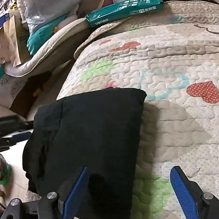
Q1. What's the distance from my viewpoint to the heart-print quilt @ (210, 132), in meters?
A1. Somewhere near 0.161 m.

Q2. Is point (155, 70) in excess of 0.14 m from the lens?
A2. yes

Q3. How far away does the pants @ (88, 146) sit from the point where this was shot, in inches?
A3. Roughly 6.2 in from the viewpoint.

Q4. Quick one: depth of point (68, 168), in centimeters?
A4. Looks like 14.9 cm.

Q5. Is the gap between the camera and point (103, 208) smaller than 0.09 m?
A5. no

